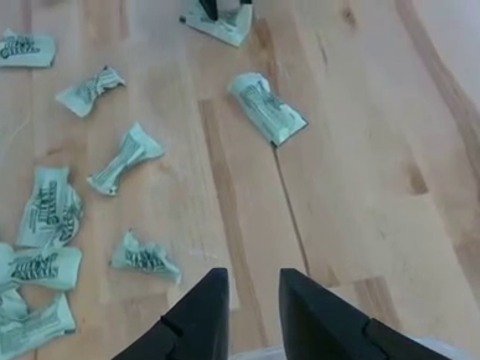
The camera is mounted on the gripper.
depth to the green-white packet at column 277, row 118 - 11.0 inches.
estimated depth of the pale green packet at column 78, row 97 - 12.0 inches.
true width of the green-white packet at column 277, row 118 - 0.9 inches.
